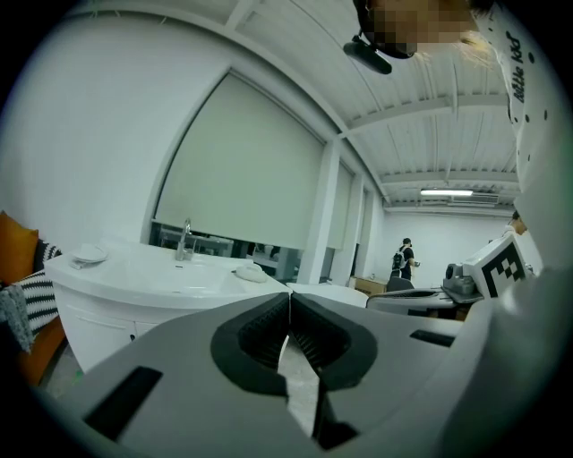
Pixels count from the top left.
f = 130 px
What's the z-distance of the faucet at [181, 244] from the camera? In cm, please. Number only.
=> 66
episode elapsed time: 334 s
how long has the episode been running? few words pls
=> 334 s
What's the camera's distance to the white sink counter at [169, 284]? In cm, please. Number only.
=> 47
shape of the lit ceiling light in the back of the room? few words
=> long thin rectangle
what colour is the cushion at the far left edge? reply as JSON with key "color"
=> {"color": "orange"}
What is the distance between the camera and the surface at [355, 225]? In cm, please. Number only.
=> 235
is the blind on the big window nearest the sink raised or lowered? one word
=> lowered
